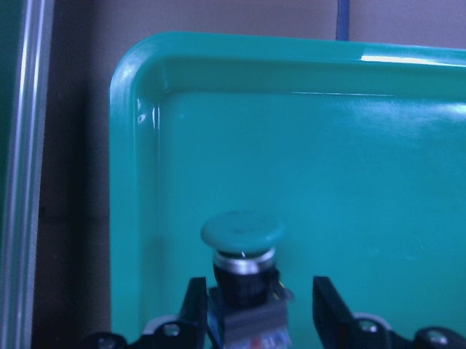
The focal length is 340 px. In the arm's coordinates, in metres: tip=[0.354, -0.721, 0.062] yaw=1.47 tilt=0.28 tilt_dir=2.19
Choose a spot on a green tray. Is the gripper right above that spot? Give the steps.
Green tray: pixel (337, 138)
Spot straight below the gripper: (260, 298)
Offset right in the image ≈ 0.072 m
Offset up in the image ≈ 0.089 m
Image right, in the arm's axes = (cos(yaw), sin(yaw)) = (cos(1.47), sin(1.47)) = (0.101, 0.995)
Image up, in the arm's axes = (-sin(yaw), cos(yaw)) = (-0.995, 0.101)
Move = offset right × image right + offset up × image up = 0.072 × (0.101, 0.995) + 0.089 × (-0.995, 0.101) = (-0.081, 0.081) m
Target = tip + move = (0.354, -0.721) + (-0.081, 0.081) = (0.273, -0.640) m
Length of the move = √((-0.081)² + 0.081²) = 0.115 m
Lined up (within 0.02 m)? 0.115 ≥ 0.02, so no
